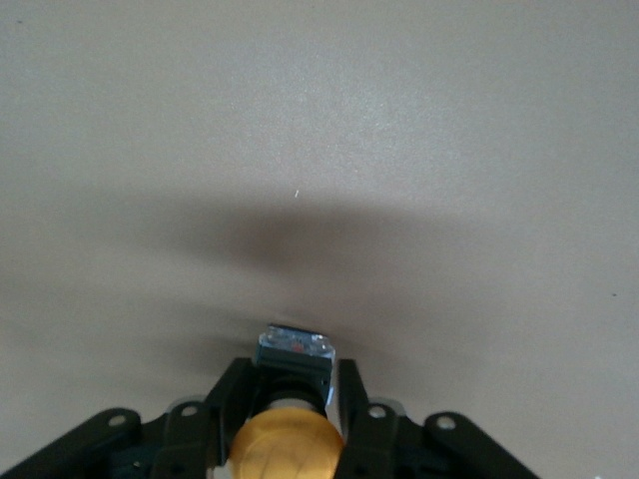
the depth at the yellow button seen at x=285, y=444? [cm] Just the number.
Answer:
11.7
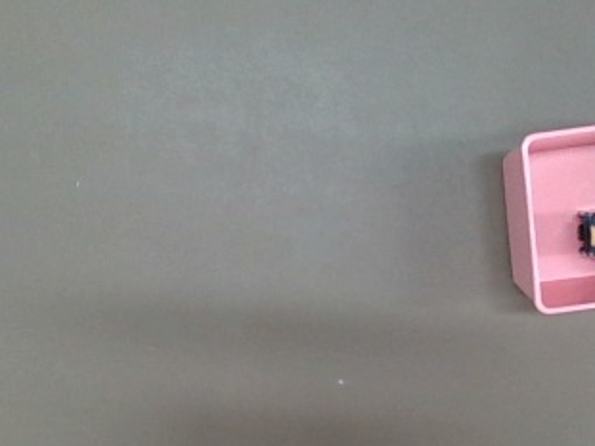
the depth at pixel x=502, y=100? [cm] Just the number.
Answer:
51.6
